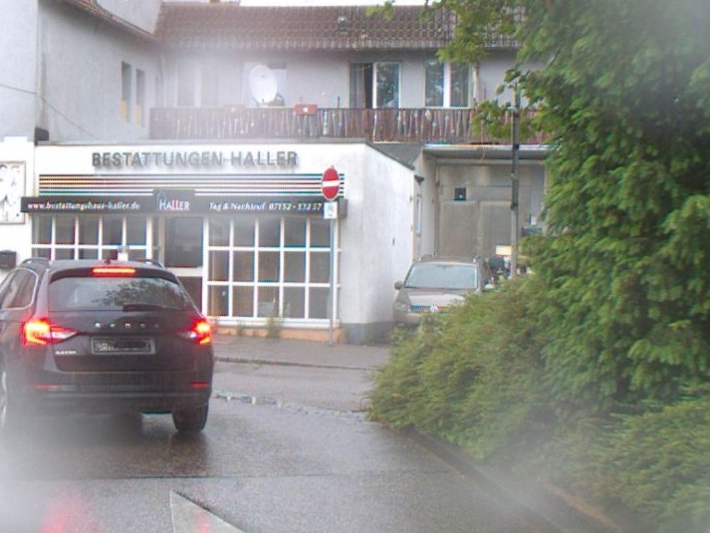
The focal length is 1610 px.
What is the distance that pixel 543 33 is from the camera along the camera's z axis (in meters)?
9.43

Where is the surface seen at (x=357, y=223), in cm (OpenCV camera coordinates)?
(5, -81, 3197)

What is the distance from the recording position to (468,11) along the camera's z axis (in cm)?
2111

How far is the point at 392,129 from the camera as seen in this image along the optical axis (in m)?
41.5

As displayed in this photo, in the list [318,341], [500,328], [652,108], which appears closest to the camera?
[652,108]

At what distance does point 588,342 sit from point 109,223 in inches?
988

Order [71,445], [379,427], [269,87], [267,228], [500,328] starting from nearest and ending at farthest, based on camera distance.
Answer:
[500,328] < [71,445] < [379,427] < [267,228] < [269,87]

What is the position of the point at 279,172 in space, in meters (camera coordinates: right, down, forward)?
(-1.53, -1.80, 32.43)

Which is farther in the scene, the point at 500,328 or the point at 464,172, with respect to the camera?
the point at 464,172

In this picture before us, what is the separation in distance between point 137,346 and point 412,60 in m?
30.6

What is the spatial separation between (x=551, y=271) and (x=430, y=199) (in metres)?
31.9

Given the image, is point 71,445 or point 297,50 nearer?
point 71,445

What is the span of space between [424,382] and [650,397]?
5.19 metres

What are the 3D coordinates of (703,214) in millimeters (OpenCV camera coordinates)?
(1735, -247, 8231)

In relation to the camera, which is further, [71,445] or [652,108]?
[71,445]

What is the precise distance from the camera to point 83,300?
1269 cm

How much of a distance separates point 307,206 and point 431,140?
11.6 metres

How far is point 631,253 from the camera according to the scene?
28.6 ft

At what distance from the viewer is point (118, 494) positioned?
10328 millimetres

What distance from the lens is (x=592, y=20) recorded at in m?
8.53

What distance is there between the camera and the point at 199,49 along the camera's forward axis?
139 feet

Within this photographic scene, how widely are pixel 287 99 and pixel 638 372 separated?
113ft

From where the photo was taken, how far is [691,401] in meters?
8.08
